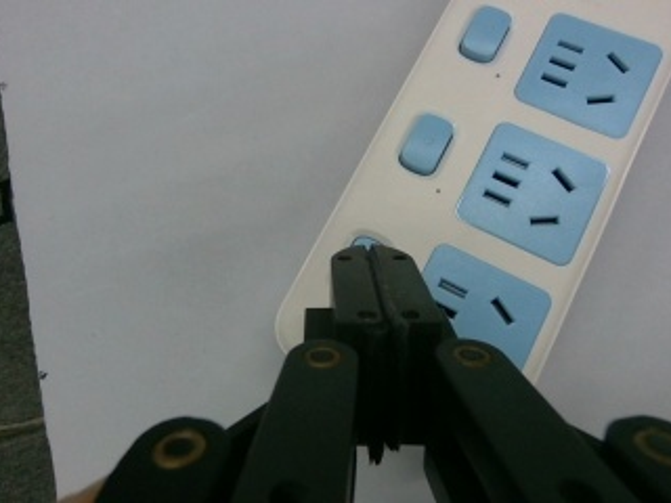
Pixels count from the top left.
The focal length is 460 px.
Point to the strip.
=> (518, 177)
